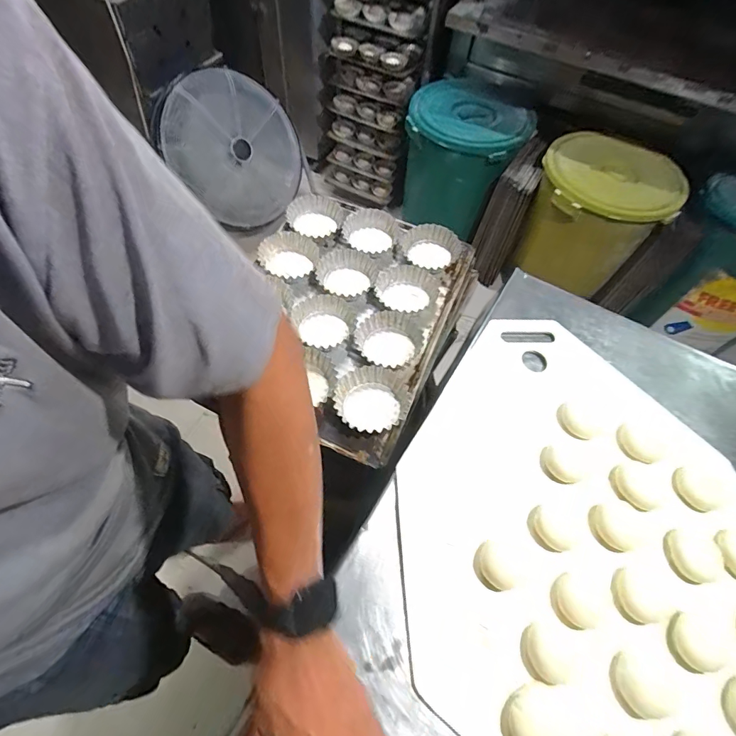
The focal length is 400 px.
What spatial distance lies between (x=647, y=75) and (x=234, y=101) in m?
1.262

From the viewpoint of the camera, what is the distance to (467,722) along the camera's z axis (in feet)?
1.103

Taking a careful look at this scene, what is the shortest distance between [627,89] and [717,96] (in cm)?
23.1

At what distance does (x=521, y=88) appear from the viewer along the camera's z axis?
4.714 ft

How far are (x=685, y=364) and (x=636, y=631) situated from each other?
36.0 cm

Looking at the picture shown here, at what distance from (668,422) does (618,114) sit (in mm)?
1413

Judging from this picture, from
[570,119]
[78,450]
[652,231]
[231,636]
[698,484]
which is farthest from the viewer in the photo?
[570,119]

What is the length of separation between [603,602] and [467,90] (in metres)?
1.466

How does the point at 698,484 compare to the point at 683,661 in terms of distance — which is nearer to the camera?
the point at 683,661

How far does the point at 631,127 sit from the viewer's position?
146.4 cm

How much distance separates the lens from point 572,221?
128.0 cm

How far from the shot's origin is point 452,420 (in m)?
0.496

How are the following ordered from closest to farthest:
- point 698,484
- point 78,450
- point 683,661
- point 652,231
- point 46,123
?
point 46,123 → point 78,450 → point 683,661 → point 698,484 → point 652,231

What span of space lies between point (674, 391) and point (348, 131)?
1.481 meters

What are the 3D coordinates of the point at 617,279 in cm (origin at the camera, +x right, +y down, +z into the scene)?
(88.4, -31.3, 142.5)

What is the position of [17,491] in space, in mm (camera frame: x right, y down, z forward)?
(-189, 66, 217)

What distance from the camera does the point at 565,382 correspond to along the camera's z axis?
520 millimetres

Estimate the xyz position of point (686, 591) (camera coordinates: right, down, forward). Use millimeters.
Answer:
(316, 222, 399)

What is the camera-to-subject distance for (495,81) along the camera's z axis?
1463 millimetres

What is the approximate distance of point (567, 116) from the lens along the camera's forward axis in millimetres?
1513

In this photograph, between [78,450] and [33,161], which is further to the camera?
[78,450]

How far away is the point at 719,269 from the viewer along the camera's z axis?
1267 millimetres

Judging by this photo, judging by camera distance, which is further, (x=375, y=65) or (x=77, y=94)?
(x=375, y=65)
